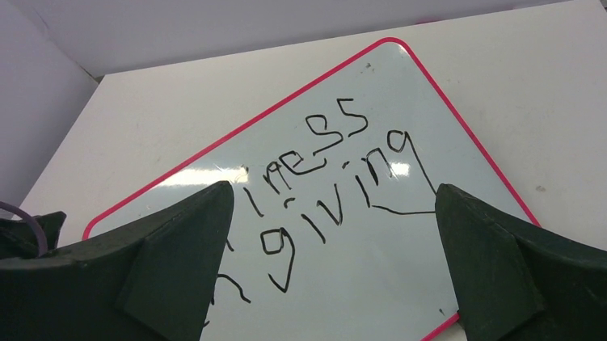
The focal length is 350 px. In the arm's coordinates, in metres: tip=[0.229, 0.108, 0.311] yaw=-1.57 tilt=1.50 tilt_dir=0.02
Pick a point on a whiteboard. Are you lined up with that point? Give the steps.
Whiteboard: pixel (336, 163)
Going straight down, the gripper lands at: (400, 314)
Gap right in the image ≈ -0.043 m
Gap up in the image ≈ 0.130 m
Image right, in the arm's axes = (cos(yaw), sin(yaw)) = (cos(-1.57), sin(-1.57)) = (0.001, -1.000)
Image up, in the arm's axes = (-sin(yaw), cos(yaw)) = (1.000, 0.001)
Move = gap right × image right + gap up × image up = -0.043 × (0.001, -1.000) + 0.130 × (1.000, 0.001) = (0.130, 0.043) m
New position = tip + move = (0.229, 0.108) + (0.130, 0.043) = (0.359, 0.151) m
Length of the move = √(0.130² + 0.043²) = 0.137 m
Lined up (within 0.02 m)? 0.137 ≥ 0.02, so no
